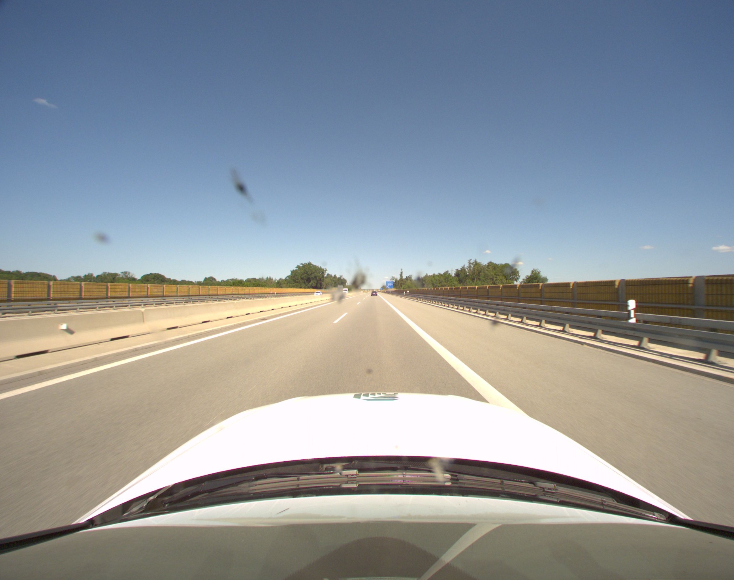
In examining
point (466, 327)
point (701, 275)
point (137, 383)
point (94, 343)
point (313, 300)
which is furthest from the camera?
point (313, 300)

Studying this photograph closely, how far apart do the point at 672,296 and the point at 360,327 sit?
30.7 ft

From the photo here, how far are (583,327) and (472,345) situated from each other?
5.39 meters

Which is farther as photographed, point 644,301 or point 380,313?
point 380,313

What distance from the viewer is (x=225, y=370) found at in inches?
212

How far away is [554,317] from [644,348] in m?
3.18

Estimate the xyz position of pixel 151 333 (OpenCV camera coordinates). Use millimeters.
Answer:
(-7286, 1459, 9083)

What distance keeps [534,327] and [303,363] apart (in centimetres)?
879

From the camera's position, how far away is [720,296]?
6.11 meters

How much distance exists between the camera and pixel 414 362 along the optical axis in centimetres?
579

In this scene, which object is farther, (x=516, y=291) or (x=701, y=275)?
(x=516, y=291)

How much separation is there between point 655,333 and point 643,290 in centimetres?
244

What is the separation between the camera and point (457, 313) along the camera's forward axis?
17.6 m

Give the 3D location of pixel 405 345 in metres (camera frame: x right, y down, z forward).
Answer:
(0.93, 1.56, 7.68)

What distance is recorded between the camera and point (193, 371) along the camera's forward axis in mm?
5206

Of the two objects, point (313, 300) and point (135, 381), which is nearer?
point (135, 381)

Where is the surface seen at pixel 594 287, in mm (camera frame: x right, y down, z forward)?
(7788, -47, 9615)

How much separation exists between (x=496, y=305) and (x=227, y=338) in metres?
15.0

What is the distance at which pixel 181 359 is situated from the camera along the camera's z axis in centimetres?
633

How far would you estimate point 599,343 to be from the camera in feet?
23.5

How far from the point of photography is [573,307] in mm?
8979

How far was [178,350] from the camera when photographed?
7245 millimetres

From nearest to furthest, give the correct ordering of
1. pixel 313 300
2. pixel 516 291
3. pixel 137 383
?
pixel 137 383 < pixel 516 291 < pixel 313 300
